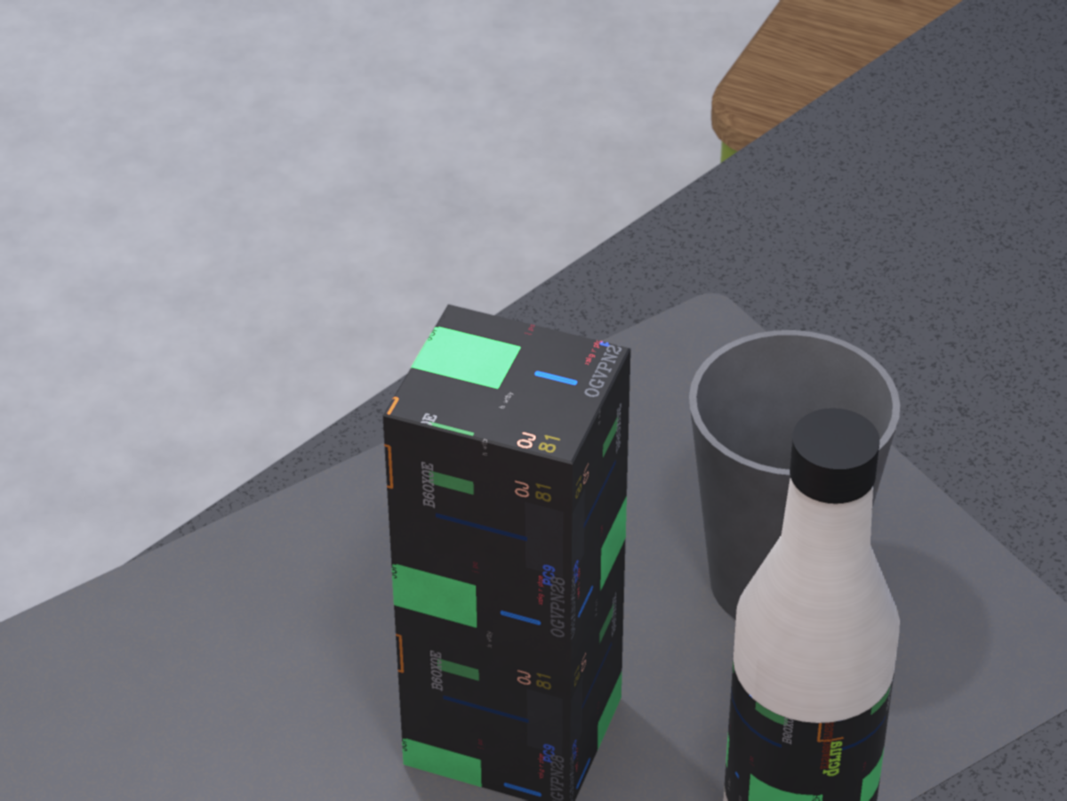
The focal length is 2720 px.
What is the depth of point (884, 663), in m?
0.989
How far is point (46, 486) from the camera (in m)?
2.344
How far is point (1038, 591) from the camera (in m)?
1.197
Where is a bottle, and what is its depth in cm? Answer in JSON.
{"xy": [815, 633], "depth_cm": 97.2}
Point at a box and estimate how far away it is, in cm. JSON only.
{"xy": [509, 551], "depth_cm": 101.5}
